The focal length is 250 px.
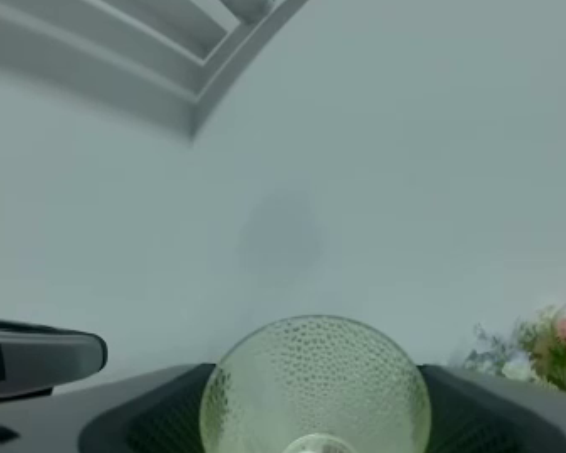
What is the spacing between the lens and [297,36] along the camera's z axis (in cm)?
67.1

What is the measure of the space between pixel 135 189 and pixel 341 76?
0.633 metres

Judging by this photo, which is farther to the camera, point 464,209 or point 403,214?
point 403,214

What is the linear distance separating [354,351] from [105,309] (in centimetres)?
71.2

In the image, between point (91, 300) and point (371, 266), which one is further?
point (91, 300)

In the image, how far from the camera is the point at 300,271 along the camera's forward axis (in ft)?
1.858

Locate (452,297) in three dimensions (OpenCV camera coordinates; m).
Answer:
(0.300, 0.125, 0.383)

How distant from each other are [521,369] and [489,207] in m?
0.275

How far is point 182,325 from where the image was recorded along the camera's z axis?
0.764 m

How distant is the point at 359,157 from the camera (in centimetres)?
51.9

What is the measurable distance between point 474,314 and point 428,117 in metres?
0.392

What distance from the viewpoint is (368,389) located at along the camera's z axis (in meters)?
0.078

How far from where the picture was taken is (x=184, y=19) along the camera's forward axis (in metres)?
0.786

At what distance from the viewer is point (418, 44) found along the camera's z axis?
0.467 m

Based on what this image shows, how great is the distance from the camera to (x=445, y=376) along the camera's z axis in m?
0.064

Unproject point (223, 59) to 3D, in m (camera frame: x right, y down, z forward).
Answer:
(-0.232, -0.615, 0.858)

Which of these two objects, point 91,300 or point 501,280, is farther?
point 91,300

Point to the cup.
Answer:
(317,415)
